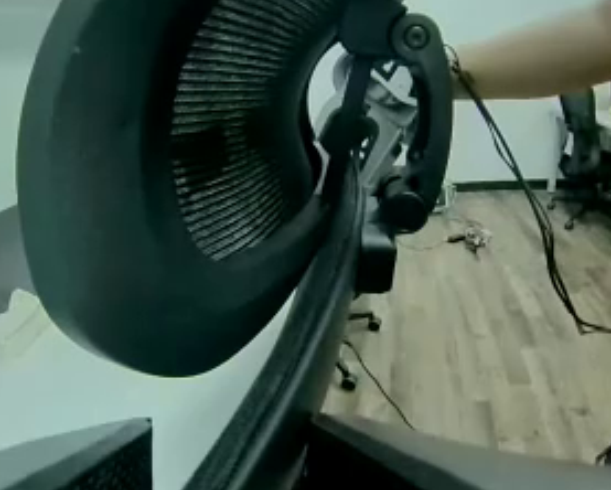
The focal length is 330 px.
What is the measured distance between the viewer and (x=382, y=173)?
0.425m

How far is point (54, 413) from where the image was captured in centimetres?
35.4

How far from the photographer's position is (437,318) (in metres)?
1.615

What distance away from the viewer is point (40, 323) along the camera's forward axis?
52.6cm

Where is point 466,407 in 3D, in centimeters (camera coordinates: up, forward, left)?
(-58.2, 115.6, -61.6)

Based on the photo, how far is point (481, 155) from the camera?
2.928 m

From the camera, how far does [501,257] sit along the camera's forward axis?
205.2cm

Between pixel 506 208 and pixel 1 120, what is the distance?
3.241 m

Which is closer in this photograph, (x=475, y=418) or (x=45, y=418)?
(x=45, y=418)

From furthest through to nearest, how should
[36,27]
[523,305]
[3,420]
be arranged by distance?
[523,305]
[36,27]
[3,420]

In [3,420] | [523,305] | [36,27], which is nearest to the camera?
[3,420]

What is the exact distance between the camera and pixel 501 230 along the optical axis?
2.360m

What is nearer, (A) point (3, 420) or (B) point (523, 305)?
(A) point (3, 420)

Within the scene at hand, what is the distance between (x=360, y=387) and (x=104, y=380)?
1073 mm

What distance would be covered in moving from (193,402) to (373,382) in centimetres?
106.1

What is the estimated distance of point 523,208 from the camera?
2654 millimetres

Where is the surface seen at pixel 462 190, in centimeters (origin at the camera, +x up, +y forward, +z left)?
(48.8, 303.6, -143.2)

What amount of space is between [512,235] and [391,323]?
1322mm

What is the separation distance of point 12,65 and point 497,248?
8.759 ft

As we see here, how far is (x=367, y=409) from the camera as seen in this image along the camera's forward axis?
46.88 inches

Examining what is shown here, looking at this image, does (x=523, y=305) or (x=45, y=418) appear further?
(x=523, y=305)

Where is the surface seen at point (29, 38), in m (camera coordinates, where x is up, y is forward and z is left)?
(0.747, 0.790, 0.898)

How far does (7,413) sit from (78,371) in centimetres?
13.4
